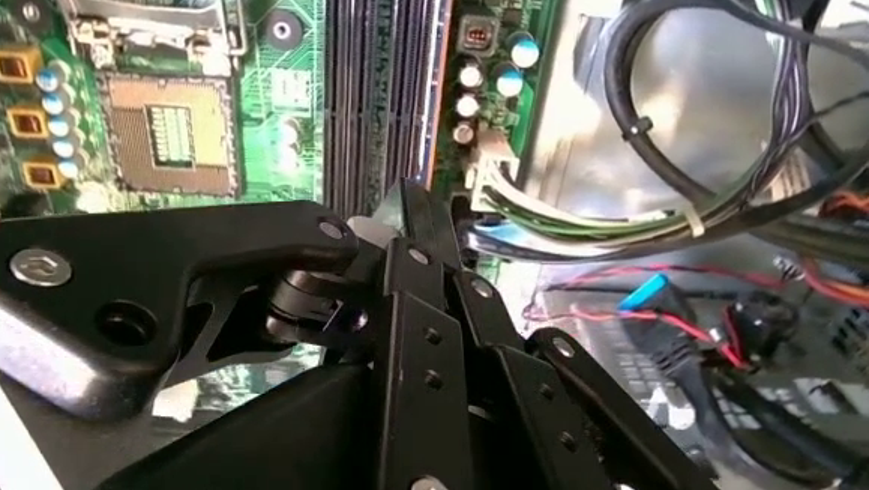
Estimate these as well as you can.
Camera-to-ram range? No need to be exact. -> 18 cm
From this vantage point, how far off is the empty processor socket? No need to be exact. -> 20 cm
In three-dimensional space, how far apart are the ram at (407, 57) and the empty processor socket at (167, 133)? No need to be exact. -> 8 cm
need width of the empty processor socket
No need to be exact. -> 4 cm
